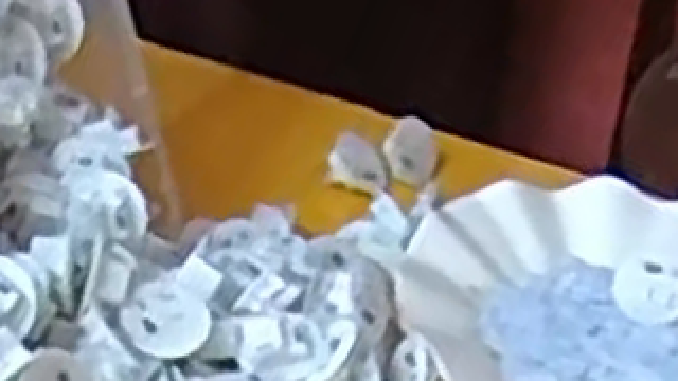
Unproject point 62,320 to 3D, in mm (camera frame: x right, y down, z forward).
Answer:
(-103, 48, 560)

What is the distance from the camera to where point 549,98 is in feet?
4.85

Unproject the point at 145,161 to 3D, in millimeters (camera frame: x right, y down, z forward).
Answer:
(-79, -12, 621)

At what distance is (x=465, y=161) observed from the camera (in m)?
0.78

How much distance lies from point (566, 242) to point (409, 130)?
108mm

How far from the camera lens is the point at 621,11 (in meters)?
1.38

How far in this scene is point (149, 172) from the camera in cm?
62.1

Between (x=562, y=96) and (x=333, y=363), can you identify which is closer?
(x=333, y=363)

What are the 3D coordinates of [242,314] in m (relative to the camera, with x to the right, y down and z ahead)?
(-0.037, 0.048, 0.584)

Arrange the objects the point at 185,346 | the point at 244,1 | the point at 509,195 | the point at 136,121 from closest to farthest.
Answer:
1. the point at 185,346
2. the point at 136,121
3. the point at 509,195
4. the point at 244,1

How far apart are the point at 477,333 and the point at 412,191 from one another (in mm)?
127

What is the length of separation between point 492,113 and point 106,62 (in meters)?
0.92

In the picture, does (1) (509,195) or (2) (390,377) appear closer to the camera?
(2) (390,377)

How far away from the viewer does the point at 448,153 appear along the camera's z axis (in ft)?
2.54

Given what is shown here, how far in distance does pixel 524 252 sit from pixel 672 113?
2.130 feet

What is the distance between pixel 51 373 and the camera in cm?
51.1

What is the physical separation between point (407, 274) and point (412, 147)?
0.12 metres

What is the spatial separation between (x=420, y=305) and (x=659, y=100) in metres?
0.72

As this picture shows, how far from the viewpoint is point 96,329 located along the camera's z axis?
0.54 metres

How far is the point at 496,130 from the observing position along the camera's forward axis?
152.2 centimetres

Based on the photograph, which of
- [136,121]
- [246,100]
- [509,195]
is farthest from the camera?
[246,100]

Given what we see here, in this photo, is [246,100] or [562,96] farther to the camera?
[562,96]

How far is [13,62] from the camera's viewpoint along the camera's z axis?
1.950 feet
